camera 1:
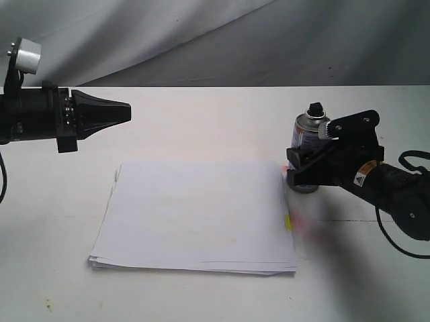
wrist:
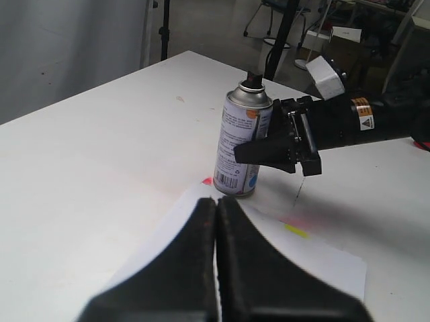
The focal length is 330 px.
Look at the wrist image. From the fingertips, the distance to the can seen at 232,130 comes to 0.28 m.
